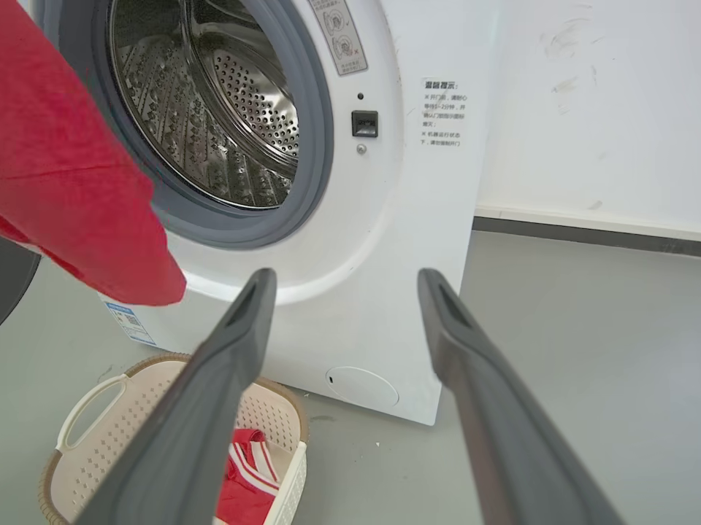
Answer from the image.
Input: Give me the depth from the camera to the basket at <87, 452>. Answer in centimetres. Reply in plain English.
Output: The basket at <87, 452> is at a depth of 46 centimetres.
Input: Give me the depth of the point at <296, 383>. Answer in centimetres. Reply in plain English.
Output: The point at <296, 383> is at a depth of 61 centimetres.
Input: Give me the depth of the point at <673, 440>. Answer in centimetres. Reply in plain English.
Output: The point at <673, 440> is at a depth of 55 centimetres.
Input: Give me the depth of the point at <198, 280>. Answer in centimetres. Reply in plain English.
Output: The point at <198, 280> is at a depth of 52 centimetres.
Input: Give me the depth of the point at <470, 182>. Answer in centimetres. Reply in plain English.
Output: The point at <470, 182> is at a depth of 29 centimetres.
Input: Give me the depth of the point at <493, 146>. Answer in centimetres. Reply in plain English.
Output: The point at <493, 146> is at a depth of 85 centimetres.
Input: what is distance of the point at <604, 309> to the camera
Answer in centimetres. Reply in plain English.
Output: Relative to the camera, the point at <604, 309> sits at a depth of 76 centimetres.
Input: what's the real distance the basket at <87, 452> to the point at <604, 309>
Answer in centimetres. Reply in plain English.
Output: The point at <604, 309> lies at a distance from the basket at <87, 452> of about 95 centimetres.
